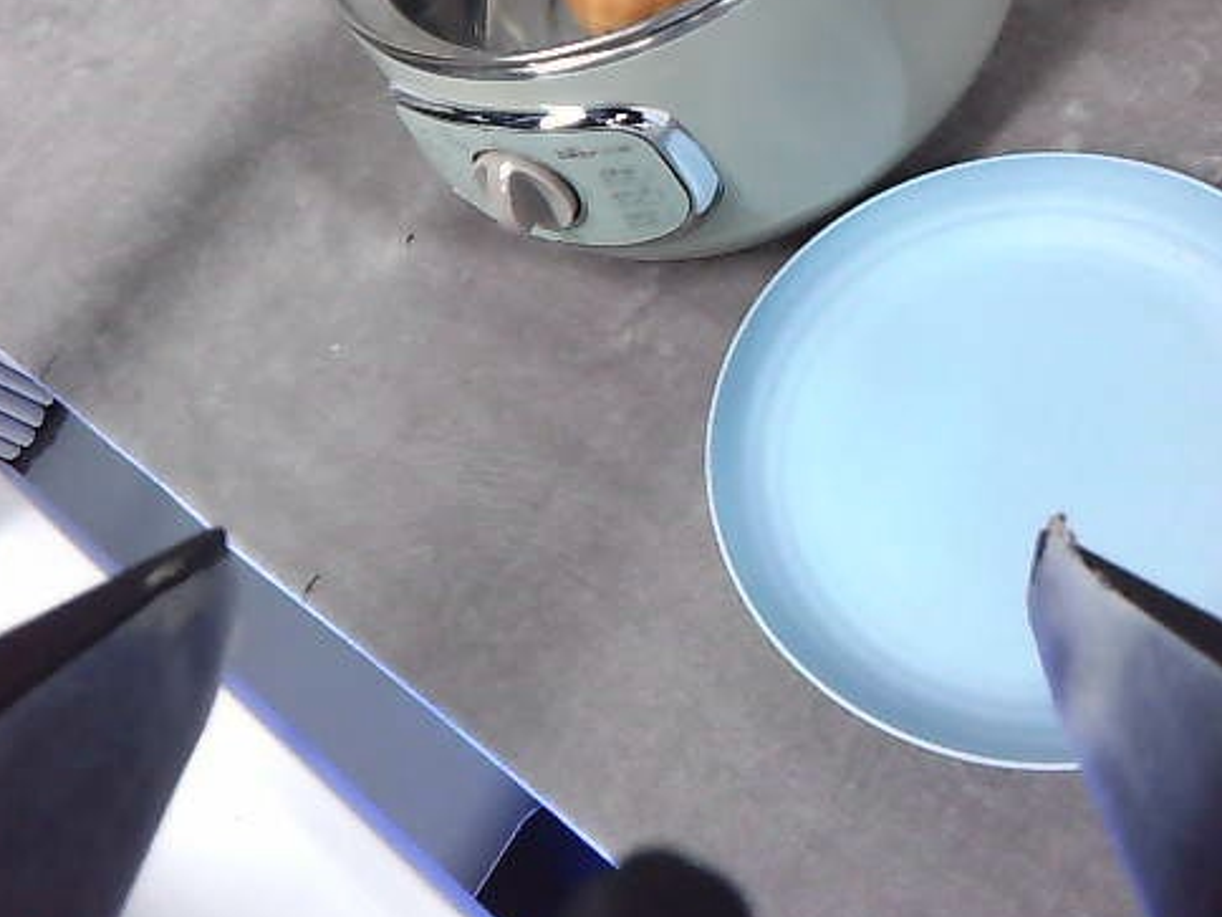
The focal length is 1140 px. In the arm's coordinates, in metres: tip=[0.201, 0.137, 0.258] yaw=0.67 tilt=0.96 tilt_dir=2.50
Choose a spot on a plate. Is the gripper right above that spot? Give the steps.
Plate: at (1026, 337)
Going straight down, the gripper lands at: (917, 842)
Offset right in the picture: about 0.056 m
Offset up in the picture: about 0.152 m
Picture right, in the arm's axes = (cos(yaw), sin(yaw)) = (cos(0.67), sin(0.67)) = (0.784, 0.621)
Picture up, in the arm's axes = (-sin(yaw), cos(yaw)) = (-0.621, 0.784)
Move = offset right * picture right + offset up * picture up = 0.056 * (0.784, 0.621) + 0.152 * (-0.621, 0.784) = (-0.050, 0.154) m
Goal = tip + move = (0.201, 0.137) + (-0.050, 0.154) = (0.151, 0.291) m
Length of the move = sqrt((-0.050)^2 + 0.154^2) = 0.162 m
Lined up (within 0.02 m)? 0.162 >= 0.02, so no
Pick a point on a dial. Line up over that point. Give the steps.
Dial: at (526, 193)
Going straight down, the gripper lands at: (917, 842)
Offset right in the picture: about -0.095 m
Offset up in the picture: about 0.193 m
Picture right, in the arm's axes = (cos(yaw), sin(yaw)) = (cos(0.67), sin(0.67)) = (0.784, 0.621)
Picture up, in the arm's axes = (-sin(yaw), cos(yaw)) = (-0.621, 0.784)
Move = offset right * picture right + offset up * picture up = -0.095 * (0.784, 0.621) + 0.193 * (-0.621, 0.784) = (-0.194, 0.092) m
Goal = tip + move = (0.201, 0.137) + (-0.194, 0.092) = (0.007, 0.229) m
Length of the move = sqrt((-0.194)^2 + 0.092^2) = 0.215 m
Lined up to begin with (within 0.02 m)? 0.215 >= 0.02, so no
